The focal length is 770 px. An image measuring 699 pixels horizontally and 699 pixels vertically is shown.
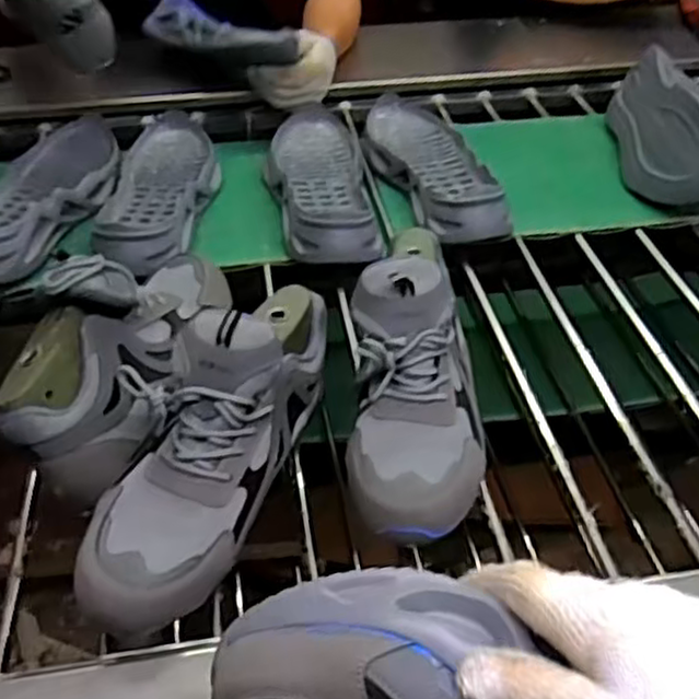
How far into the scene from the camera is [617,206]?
3.005 feet

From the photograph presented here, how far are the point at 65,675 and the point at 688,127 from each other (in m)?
0.826

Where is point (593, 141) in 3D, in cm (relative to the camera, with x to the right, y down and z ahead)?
(31.7, -27.0, 101.4)

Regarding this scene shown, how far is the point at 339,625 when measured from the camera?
0.362m

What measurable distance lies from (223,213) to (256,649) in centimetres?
64.7

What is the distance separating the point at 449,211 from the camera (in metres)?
0.842

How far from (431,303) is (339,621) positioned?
0.282 meters

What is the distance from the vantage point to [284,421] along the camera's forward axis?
1.896ft

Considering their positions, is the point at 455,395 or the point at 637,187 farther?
the point at 637,187

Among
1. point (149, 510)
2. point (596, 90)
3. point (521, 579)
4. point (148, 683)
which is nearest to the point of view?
point (521, 579)

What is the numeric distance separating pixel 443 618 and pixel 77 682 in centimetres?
24.1

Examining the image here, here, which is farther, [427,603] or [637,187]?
[637,187]

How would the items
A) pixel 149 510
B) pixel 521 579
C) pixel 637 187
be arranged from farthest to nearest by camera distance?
pixel 637 187 → pixel 149 510 → pixel 521 579

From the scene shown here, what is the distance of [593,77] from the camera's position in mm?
1177

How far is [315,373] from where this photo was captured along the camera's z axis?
2.005 feet

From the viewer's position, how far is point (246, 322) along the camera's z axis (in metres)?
0.532

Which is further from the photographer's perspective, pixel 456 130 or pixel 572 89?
pixel 572 89

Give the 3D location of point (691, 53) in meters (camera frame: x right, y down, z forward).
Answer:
(0.550, -0.476, 1.255)

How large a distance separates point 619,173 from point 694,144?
11.3 cm

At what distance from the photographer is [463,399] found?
1.987 ft

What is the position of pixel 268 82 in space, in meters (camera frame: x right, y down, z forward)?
(-0.105, -0.347, 1.006)

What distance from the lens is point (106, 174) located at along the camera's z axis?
92.8 cm

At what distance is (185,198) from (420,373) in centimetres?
40.6
